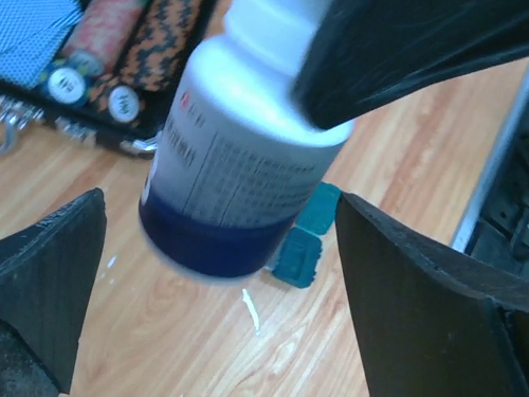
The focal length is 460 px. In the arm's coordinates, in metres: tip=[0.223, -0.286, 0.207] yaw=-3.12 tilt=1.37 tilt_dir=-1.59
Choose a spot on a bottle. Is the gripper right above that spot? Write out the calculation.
Bottle: at (243, 159)
Going straight down, the gripper lands at: (220, 200)
Gap right in the picture ≈ -0.002 m
Gap up in the picture ≈ -0.003 m
Picture right, in the arm's axes = (cos(yaw), sin(yaw)) = (cos(-3.12), sin(-3.12)) = (-1.000, -0.022)
Picture up, in the arm's axes = (-sin(yaw), cos(yaw)) = (0.022, -1.000)
Move = gap right * picture right + gap up * picture up = -0.002 * (-1.000, -0.022) + (-0.003) * (0.022, -1.000) = (0.002, 0.003) m
New position = tip + move = (0.223, -0.286) + (0.002, 0.003) = (0.225, -0.283) m
Length of the move = sqrt(0.002^2 + 0.003^2) = 0.004 m
Lined up (within 0.02 m)? 0.004 < 0.02, so yes
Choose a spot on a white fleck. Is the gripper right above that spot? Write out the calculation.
White fleck: at (245, 296)
Going straight down, the gripper lands at: (220, 200)
Gap right in the picture ≈ 0.057 m
Gap up in the picture ≈ 0.002 m
Picture right, in the arm's axes = (cos(yaw), sin(yaw)) = (cos(-3.12), sin(-3.12)) = (-1.000, -0.022)
Picture up, in the arm's axes = (-sin(yaw), cos(yaw)) = (0.022, -1.000)
Move = gap right * picture right + gap up * picture up = 0.057 * (-1.000, -0.022) + 0.002 * (0.022, -1.000) = (-0.057, -0.003) m
New position = tip + move = (0.223, -0.286) + (-0.057, -0.003) = (0.166, -0.289) m
Length of the move = sqrt((-0.057)^2 + (-0.003)^2) = 0.057 m
Lined up (within 0.02 m)? 0.057 >= 0.02, so no
